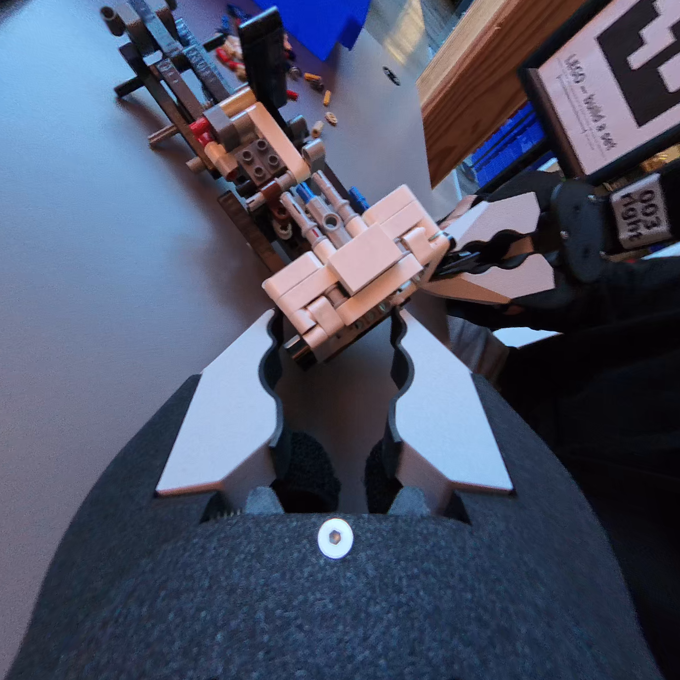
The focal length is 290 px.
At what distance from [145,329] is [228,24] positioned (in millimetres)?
287

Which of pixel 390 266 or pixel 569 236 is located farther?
pixel 569 236

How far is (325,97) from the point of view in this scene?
29.1 centimetres

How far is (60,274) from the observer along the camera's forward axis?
0.382 ft

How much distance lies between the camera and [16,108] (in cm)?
13.0

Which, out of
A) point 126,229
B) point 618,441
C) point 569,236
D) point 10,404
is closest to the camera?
point 10,404

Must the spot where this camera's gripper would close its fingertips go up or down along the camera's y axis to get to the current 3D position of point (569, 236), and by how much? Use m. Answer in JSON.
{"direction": "up", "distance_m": 0.055}

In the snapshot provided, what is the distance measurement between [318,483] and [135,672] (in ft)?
0.366

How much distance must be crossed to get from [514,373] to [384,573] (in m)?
0.523

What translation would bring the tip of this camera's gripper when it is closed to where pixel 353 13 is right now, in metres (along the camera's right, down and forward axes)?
(0.013, -0.310, 0.131)

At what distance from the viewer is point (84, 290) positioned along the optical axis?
119 mm

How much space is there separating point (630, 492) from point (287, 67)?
503 millimetres

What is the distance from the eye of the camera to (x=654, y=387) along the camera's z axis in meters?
0.278

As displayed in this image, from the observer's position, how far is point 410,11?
364.1 centimetres

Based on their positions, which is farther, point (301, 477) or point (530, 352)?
point (530, 352)

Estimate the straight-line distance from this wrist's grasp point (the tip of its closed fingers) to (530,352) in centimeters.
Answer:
43.4

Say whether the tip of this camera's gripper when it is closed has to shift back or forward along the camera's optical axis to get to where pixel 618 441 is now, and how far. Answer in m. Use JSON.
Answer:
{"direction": "forward", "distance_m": 0.127}

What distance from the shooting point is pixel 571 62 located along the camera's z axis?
438 mm

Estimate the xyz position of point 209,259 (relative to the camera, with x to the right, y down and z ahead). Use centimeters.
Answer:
(-7.1, -4.4, 15.7)

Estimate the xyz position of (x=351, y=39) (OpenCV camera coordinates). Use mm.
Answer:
(12, -317, 301)

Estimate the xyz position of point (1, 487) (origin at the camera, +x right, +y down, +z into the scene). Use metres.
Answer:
(-0.105, 0.046, 0.088)

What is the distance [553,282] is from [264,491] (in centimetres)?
21.5

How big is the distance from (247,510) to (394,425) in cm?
3.9

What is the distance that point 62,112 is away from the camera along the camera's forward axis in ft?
0.461

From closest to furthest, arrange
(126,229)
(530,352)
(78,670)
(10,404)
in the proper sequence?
(78,670) < (10,404) < (126,229) < (530,352)

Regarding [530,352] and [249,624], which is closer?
[249,624]

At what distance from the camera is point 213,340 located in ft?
0.465
